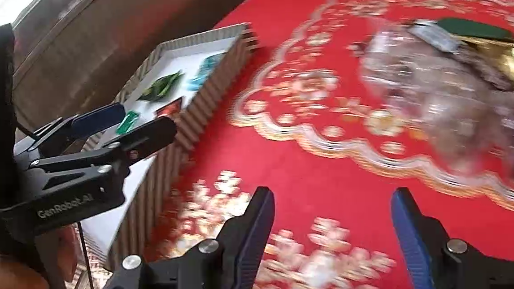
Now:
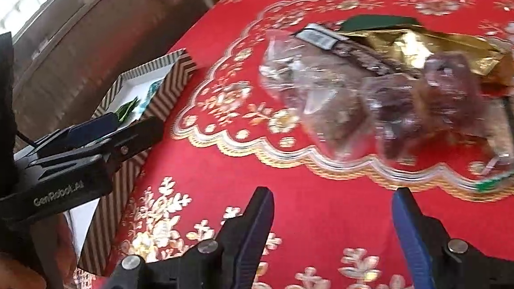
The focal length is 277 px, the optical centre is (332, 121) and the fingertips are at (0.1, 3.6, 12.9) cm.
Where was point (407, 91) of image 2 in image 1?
out of view
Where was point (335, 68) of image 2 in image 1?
[457, 74]
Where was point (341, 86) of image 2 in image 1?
[465, 95]
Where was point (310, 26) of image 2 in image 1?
[420, 22]
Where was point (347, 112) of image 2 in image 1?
[472, 125]
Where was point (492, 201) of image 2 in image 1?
out of view
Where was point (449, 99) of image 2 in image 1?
out of view
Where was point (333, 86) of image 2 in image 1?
[456, 94]
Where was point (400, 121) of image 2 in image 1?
out of view
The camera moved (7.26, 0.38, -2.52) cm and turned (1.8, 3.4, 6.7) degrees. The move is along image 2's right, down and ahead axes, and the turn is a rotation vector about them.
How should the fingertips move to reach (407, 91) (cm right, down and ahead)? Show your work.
In image 1: out of view, so can't triangulate
Depth by eye ≈ 16.7 cm
Right of the camera ≈ 4.7 cm
Down from the camera ≈ -1.8 cm
From the fingertips = (right, down, depth) − fingertips = (4.7, -1.8, 16.7) − (0.1, 3.6, 12.9) = (4.6, -5.4, 3.8) cm
Would the fingertips close on that exact spot? no
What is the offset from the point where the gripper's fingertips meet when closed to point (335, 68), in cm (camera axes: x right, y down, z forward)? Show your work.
In image 1: (457, 74)
Lens distortion: too large to triangulate
Depth by eye ≈ 21.3 cm
Right of the camera = (x − centre x) × depth / focal length = (335 − 332) × 21.3 / 277 = 0.2 cm
Down from the camera = (y − centre y) × depth / focal length = (68 − 121) × 21.3 / 277 = -4.1 cm
From the fingertips = (right, down, depth) − fingertips = (0.2, -4.1, 21.3) − (0.1, 3.6, 12.9) = (0.1, -7.7, 8.4) cm
Would the fingertips close on that exact spot? no
